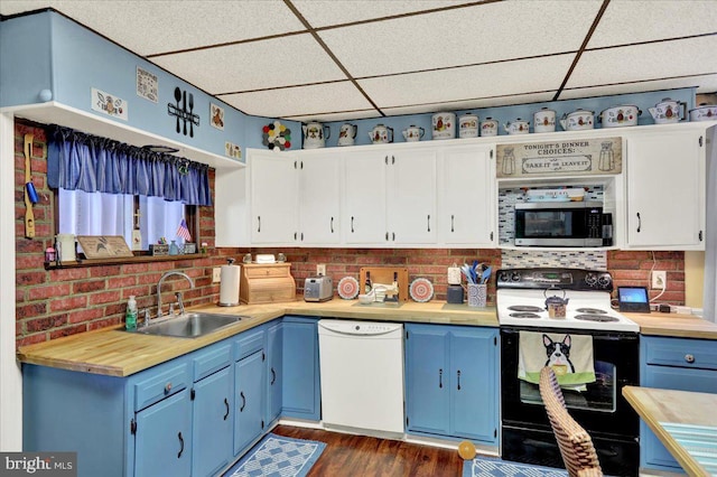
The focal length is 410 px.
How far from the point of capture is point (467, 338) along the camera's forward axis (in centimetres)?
275

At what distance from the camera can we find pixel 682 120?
2773 mm

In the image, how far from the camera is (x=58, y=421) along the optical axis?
6.24 feet

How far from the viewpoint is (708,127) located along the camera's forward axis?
2625 mm

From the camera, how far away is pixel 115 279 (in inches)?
95.5

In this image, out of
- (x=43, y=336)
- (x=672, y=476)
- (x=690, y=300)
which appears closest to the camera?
(x=43, y=336)

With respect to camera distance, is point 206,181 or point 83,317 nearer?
point 83,317

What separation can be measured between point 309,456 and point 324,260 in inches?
62.0

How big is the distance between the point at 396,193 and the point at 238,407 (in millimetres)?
1864

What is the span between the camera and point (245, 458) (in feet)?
8.69

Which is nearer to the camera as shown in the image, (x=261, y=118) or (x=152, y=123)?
(x=152, y=123)

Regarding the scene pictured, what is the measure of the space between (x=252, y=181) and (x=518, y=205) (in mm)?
2041

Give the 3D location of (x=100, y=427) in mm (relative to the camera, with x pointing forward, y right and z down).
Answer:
(1827, -1149, 840)

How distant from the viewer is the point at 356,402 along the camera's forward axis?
9.61 feet

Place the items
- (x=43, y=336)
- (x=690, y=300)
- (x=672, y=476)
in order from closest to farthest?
1. (x=43, y=336)
2. (x=672, y=476)
3. (x=690, y=300)

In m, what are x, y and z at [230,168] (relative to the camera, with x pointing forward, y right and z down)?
(3.28, -1.02, -0.56)

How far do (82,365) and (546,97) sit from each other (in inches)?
127

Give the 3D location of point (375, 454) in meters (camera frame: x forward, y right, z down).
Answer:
(2.73, 0.12, 1.43)

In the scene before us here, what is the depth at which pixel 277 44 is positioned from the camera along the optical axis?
6.82 feet

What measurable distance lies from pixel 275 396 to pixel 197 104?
212 centimetres

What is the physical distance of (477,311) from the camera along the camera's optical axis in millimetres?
2920

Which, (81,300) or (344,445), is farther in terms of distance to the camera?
(344,445)

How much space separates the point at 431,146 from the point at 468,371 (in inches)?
64.6
